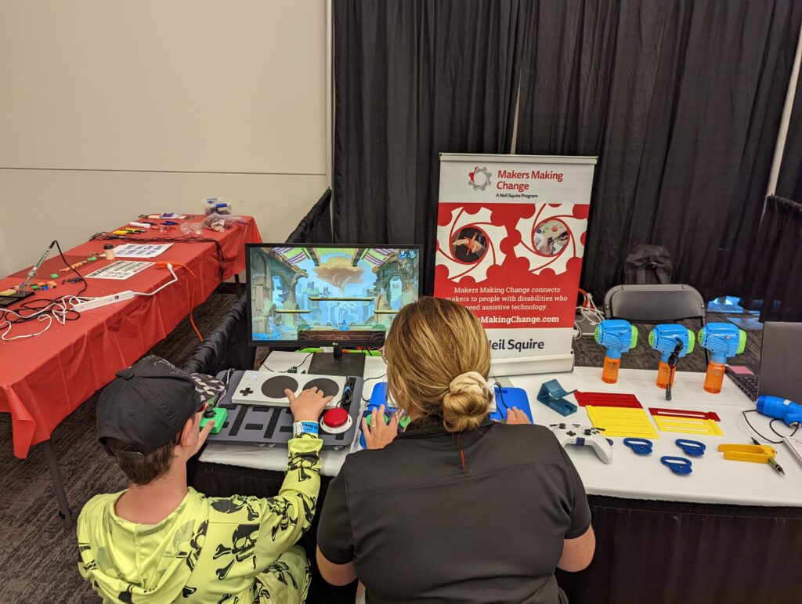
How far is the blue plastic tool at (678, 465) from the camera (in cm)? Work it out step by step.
Edges: (660, 461), (692, 464)
Actual size across the view ≈ 8.7 cm
Size in the image = √((692 - 660)² + (464 - 461)²) = 32 px
Focal length ≈ 530 px
Distance = focal length × actual size / size in the image = 530 × 8.7 / 32 = 144.1 cm
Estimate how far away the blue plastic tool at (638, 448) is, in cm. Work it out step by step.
Edges: (623, 442), (652, 444)
Actual size across the view ≈ 8.3 cm
Size in the image = √((652 - 623)² + (444 - 442)²) = 29 px
Distance = focal length × actual size / size in the image = 530 × 8.3 / 29 = 151.7 cm
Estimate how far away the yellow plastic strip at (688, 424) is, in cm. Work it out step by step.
Edges: (654, 422), (721, 428)
Actual size across the view ≈ 20.3 cm
Size in the image = √((721 - 654)² + (428 - 422)²) = 67 px
Distance = focal length × actual size / size in the image = 530 × 20.3 / 67 = 160.6 cm
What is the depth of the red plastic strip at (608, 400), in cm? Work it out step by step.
Edges: (575, 398), (639, 402)
Actual size across the view ≈ 21.1 cm
Size in the image = √((639 - 575)² + (402 - 398)²) = 64 px
Distance = focal length × actual size / size in the image = 530 × 21.1 / 64 = 174.7 cm
